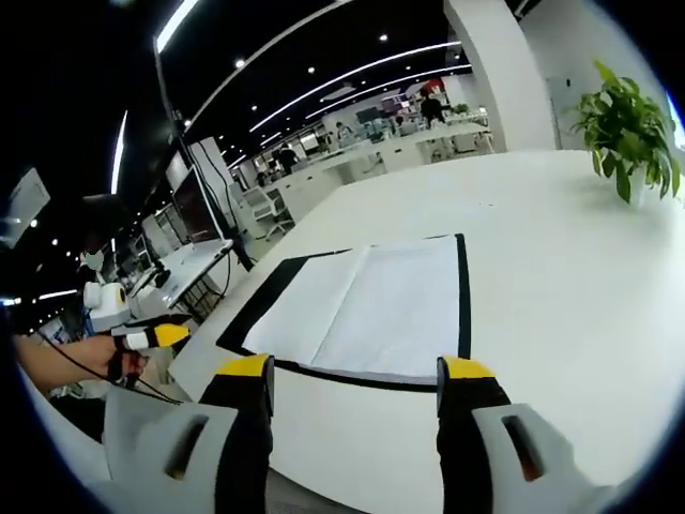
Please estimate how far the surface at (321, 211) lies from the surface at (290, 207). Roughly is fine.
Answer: 2.1 m.
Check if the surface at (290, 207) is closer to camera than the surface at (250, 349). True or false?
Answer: False.
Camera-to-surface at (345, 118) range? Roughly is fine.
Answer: 5.3 m.
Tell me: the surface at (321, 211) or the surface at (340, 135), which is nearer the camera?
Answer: The surface at (321, 211).
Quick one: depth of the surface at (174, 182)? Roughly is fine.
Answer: 3.4 m.
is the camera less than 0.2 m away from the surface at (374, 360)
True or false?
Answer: False.
